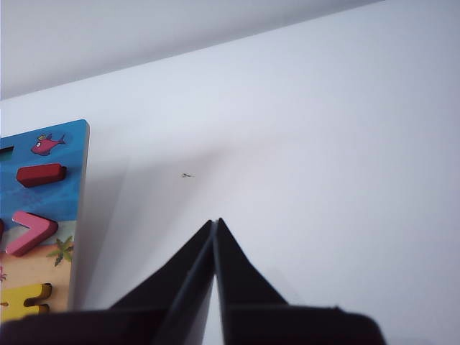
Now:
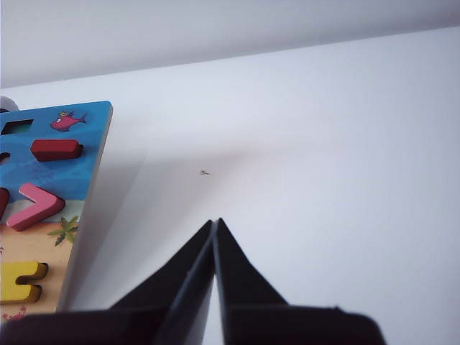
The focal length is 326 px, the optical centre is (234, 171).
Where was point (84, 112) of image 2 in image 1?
[62, 133]
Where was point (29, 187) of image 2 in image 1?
[22, 214]
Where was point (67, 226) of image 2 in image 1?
[64, 247]
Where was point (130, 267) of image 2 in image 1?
[127, 275]
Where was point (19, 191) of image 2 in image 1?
[13, 219]
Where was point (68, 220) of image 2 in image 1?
[63, 241]
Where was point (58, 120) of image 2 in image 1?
[38, 144]
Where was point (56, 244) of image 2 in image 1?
[55, 265]
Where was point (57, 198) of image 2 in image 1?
[49, 222]
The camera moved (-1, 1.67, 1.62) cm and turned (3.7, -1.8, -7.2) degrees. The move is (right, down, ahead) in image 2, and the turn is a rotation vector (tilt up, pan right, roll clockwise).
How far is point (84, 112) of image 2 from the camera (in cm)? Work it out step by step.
Same point in image 1: (62, 133)
Lens distortion: small
Corrected for the turn = (62, 133) rotated by (-3.7, 1.8, 7.2) degrees = (81, 134)
Parallax in y = 134 - 112 = 22 px
Pixels from centre = 134 - 171 = -37 px
Depth = (focal length * move down - pixels from centre * move ahead) / parallax = (326 * 1.67 - (-37) * 1.62) / 22 = (544.42 - (-59.94)) / 22 = 604.36 / 22 = 27.5 cm
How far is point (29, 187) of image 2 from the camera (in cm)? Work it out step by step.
Same point in image 1: (22, 214)
Lens distortion: small
Corrected for the turn = (22, 214) rotated by (-3.7, 1.8, 7.2) degrees = (30, 208)
Parallax in y = 208 - 187 = 21 px
Pixels from centre = 208 - 171 = 37 px
Depth = (focal length * move down - pixels from centre * move ahead) / parallax = (326 * 1.67 - 37 * 1.62) / 21 = (544.42 - 59.94) / 21 = 484.48 / 21 = 23.1 cm
